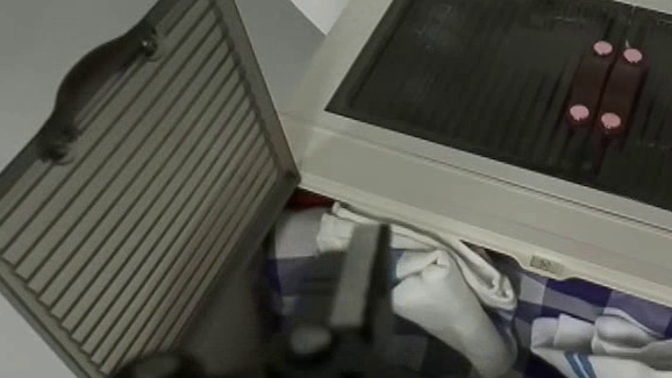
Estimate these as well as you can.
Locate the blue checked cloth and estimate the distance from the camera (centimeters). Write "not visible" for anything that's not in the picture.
<560, 308>, 59.9 centimeters
